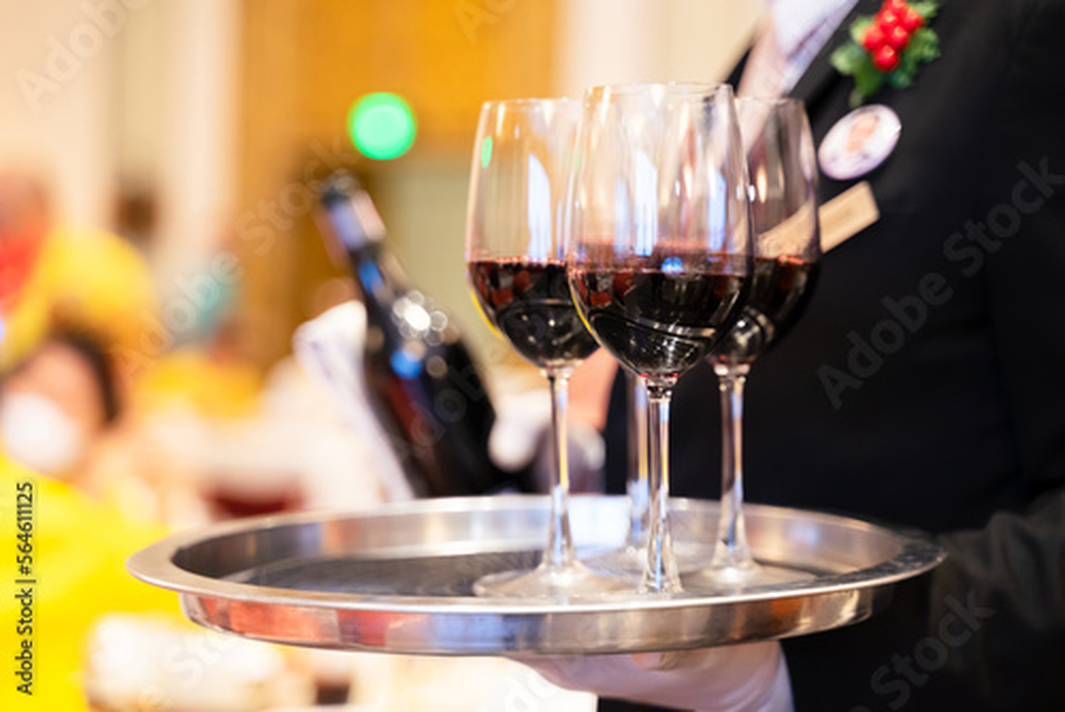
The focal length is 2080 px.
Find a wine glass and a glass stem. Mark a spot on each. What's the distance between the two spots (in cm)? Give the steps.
Wine glass: at (657, 250), depth ~ 82.7 cm
Glass stem: at (659, 493), depth ~ 84.5 cm
Offset in the image plane ~ 9.8 cm
Depth offset = 84.5 - 82.7 = 1.8 cm
Distance = sqrt(offset in the image plane**2 + depth offset**2) = sqrt(9.8**2 + 1.8**2) = 10.0 cm
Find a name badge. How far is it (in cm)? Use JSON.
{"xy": [859, 141], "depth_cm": 103.2}
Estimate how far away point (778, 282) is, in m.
0.941
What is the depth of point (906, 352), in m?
1.014
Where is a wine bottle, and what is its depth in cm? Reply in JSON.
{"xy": [414, 361], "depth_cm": 149.1}
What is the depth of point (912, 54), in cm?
102.4
